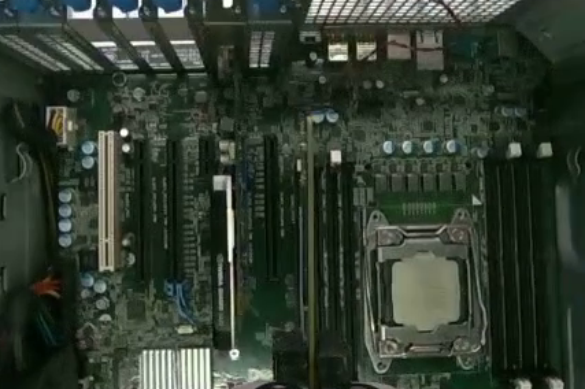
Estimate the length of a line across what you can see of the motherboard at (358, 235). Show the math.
Physical size ≈ 31.4 cm
Edge pixels: (63, 251), (552, 226)
Apparent size = sqrt((552 - 63)^2 + (251 - 226)^2) = 490 px
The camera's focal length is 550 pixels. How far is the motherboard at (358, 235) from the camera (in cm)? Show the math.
Depth = focal length * physical size / apparent size = 550 * 31.4 / 490 = 35.2 cm
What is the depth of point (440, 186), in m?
0.348
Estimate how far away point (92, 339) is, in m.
0.338
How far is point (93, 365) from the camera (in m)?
0.338
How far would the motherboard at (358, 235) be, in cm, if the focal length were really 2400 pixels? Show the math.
Depth = focal length * physical size / apparent size = 2400 * 31.4 / 490 = 153.8 cm
